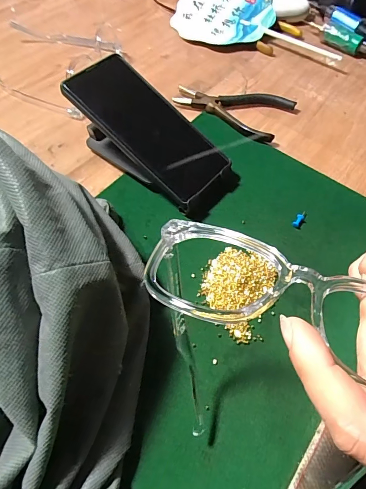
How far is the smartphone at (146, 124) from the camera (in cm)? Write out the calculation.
Edges: (81, 70), (209, 193)
Actual size across the line of sight ≈ 17.4 cm
Apparent size = √((209 - 81)² + (193 - 70)²) = 178 px
Focal length ≈ 340 px
Distance = focal length × actual size / apparent size = 340 × 17.4 / 178 = 33.2 cm
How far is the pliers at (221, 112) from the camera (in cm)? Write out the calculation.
Edges: (173, 101), (274, 136)
Actual size across the line of sight ≈ 13.4 cm
Apparent size = √((274 - 173)² + (136 - 101)²) = 107 px
Distance = focal length × actual size / apparent size = 340 × 13.4 / 107 = 42.6 cm
